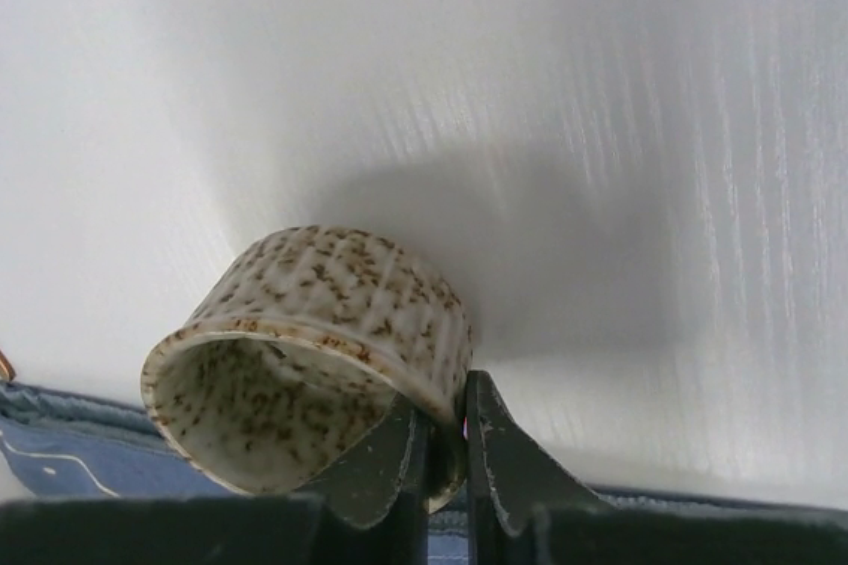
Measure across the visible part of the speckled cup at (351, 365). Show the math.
Actual size: about 6.4 cm
Edge pixels: (154, 347), (465, 376)
Size in the image = sqrt((465 - 154)^2 + (376 - 347)^2) = 312 px
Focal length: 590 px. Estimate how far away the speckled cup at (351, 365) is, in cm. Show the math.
Depth = focal length * actual size / size in the image = 590 * 6.4 / 312 = 12.1 cm
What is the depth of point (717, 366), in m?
0.126
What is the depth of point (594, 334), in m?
0.135
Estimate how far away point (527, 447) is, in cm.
9.5
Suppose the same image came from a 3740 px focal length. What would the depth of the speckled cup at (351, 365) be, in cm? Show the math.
Depth = focal length * actual size / size in the image = 3740 * 6.4 / 312 = 76.7 cm
